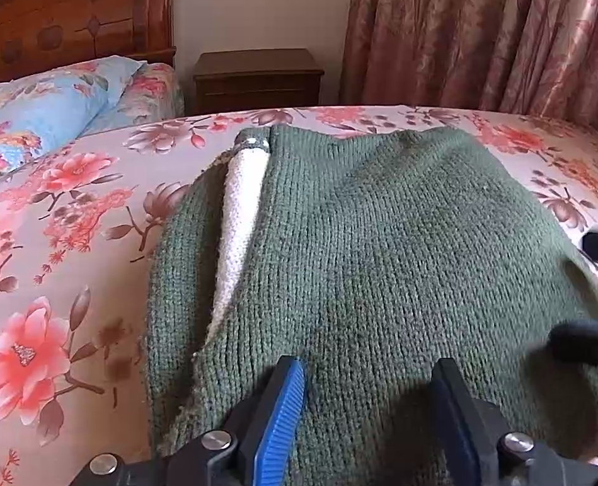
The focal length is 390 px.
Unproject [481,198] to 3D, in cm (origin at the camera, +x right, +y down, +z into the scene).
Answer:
(9.0, -2.3, 17.7)

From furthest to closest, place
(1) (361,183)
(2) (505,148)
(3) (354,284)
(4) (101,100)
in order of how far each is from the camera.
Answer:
(4) (101,100) > (2) (505,148) > (1) (361,183) > (3) (354,284)

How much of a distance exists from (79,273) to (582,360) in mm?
285

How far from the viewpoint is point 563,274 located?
14.2cm

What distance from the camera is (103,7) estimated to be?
1.210 m

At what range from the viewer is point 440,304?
13.5 cm

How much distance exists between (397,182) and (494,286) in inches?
3.05

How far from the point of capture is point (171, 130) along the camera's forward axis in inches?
15.78

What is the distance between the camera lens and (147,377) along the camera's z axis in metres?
0.128

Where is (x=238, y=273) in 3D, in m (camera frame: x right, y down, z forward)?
(-0.024, 0.012, 0.151)

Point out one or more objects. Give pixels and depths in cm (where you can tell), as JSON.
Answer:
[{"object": "green knitted garment", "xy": [375, 277], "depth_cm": 14.7}, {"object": "dark nightstand", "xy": [258, 79], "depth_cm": 133.2}, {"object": "white strip", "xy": [242, 208], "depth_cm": 17.5}, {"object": "wooden headboard", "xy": [46, 7]}]

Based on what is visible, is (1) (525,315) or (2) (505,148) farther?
(2) (505,148)

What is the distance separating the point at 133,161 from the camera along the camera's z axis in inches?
13.84

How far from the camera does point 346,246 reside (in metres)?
0.160

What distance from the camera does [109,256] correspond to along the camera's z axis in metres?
0.251

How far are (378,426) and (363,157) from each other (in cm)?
15.2

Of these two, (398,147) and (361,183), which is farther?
(398,147)

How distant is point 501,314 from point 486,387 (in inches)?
1.21
